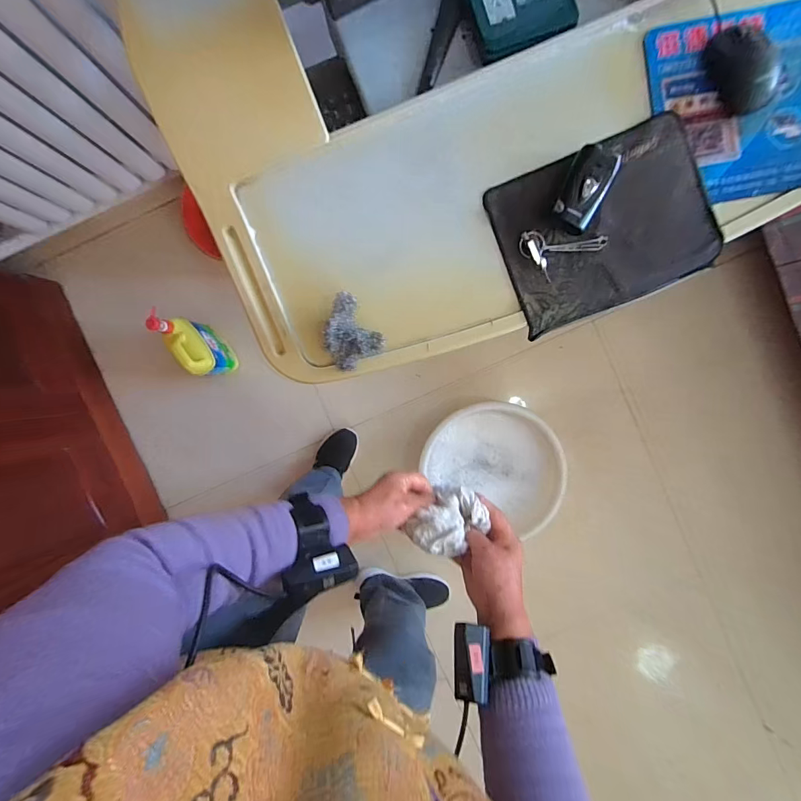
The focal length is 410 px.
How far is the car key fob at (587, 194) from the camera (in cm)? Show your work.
Opposite edges: (606, 148), (565, 228)
Real size ≈ 10.5 cm
Apparent size = √((606 − 565)² + (228 − 148)²) = 90 px
Distance from the camera = focal length × real size ÷ apparent size = 410 × 10.5 ÷ 90 = 47.8 cm
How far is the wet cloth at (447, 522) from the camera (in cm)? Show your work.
Opposite edges: (474, 491), (426, 553)
Real size ≈ 9.7 cm
Apparent size = √((474 − 426)² + (553 − 491)²) = 78 px
Distance from the camera = focal length × real size ÷ apparent size = 410 × 9.7 ÷ 78 = 51.0 cm
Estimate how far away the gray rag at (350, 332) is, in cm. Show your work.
Opposite edges: (336, 295), (379, 354)
Real size ≈ 8.7 cm
Apparent size = √((379 − 336)² + (354 − 295)²) = 73 px
Distance from the camera = focal length × real size ÷ apparent size = 410 × 8.7 ÷ 73 = 48.9 cm
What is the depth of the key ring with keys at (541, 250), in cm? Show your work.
Opposite edges: (519, 238), (606, 245)
Real size ≈ 10.5 cm
Apparent size = √((606 − 519)² + (245 − 238)²) = 87 px
Distance from the camera = focal length × real size ÷ apparent size = 410 × 10.5 ÷ 87 = 49.5 cm
